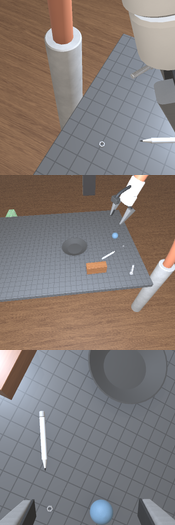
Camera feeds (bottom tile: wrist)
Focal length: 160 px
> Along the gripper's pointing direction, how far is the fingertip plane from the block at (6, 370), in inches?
Still 7.1in.
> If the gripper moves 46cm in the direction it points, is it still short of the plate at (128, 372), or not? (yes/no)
no
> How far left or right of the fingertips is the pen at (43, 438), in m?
Maybe 0.079m to the left.
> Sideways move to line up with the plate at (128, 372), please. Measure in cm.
Just about 8.9cm to the right.
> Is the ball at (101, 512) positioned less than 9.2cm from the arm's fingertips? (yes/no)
no
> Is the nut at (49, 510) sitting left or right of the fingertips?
For the nut at (49, 510), it's left.
